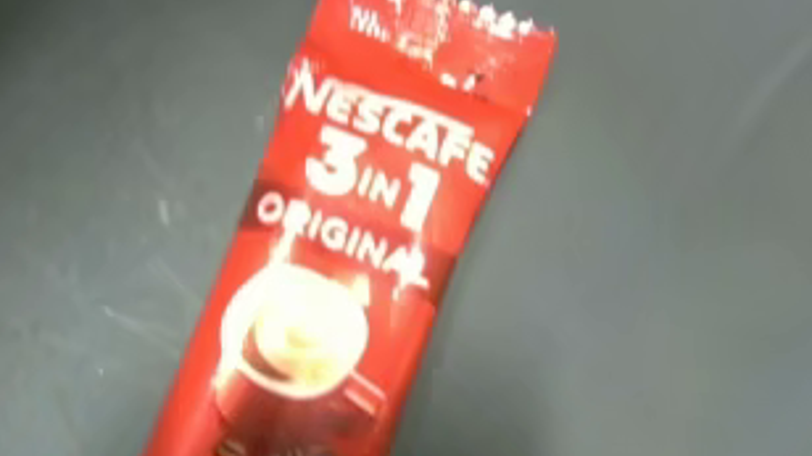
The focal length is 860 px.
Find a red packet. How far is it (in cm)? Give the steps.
Location: (417, 69)
Opposite edges: (181, 371), (387, 453)
Size in pixels = sqrt((387 - 181)^2 + (453 - 371)^2) = 222 px
Actual size: about 3.0 cm
Distance from the camera = focal length * actual size / size in pixels = 860 * 3.0 / 222 = 11.6 cm
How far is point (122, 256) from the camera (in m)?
0.12
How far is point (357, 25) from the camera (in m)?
0.12
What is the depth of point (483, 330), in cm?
13.2
